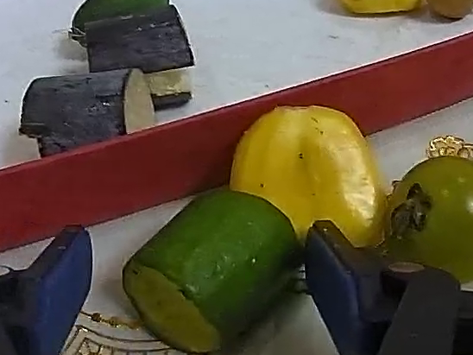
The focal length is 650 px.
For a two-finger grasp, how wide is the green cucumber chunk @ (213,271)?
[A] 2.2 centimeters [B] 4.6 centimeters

B

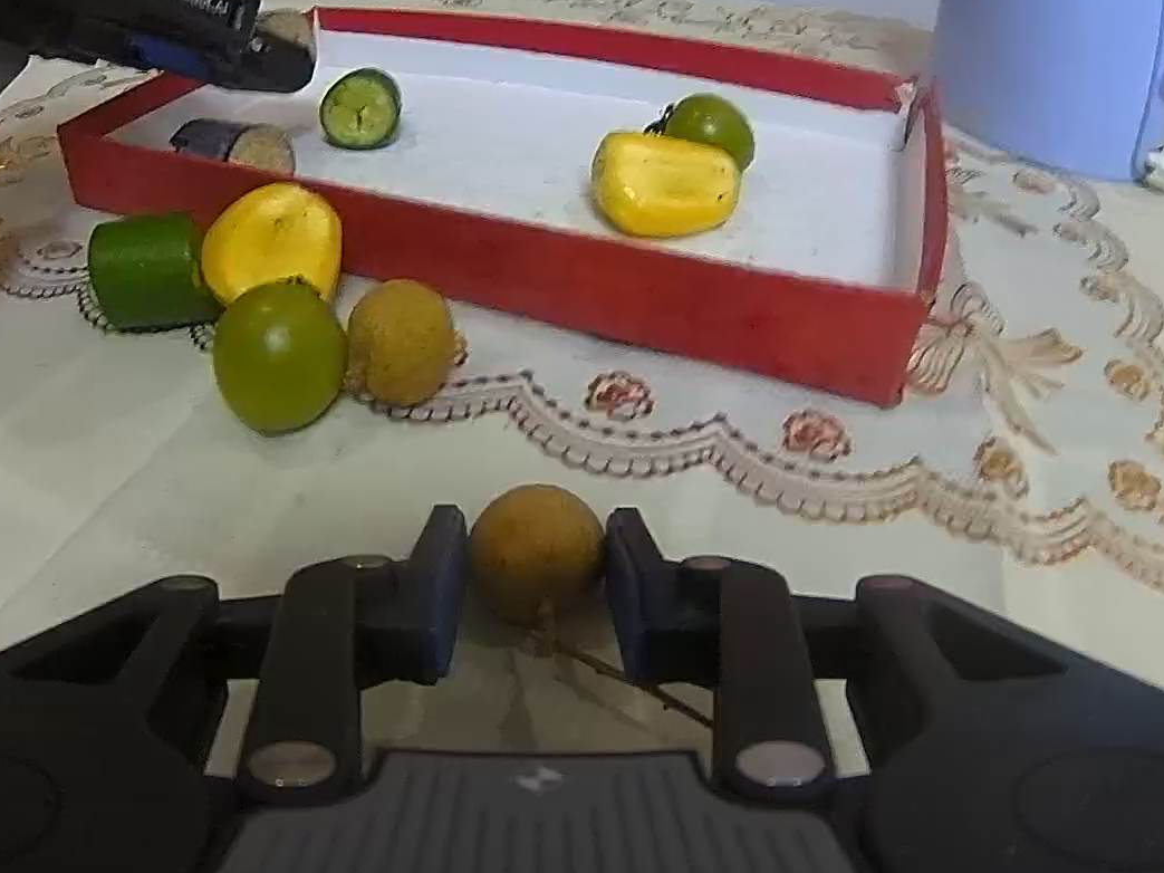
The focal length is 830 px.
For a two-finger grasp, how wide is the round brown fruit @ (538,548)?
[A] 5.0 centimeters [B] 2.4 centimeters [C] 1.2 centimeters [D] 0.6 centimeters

B

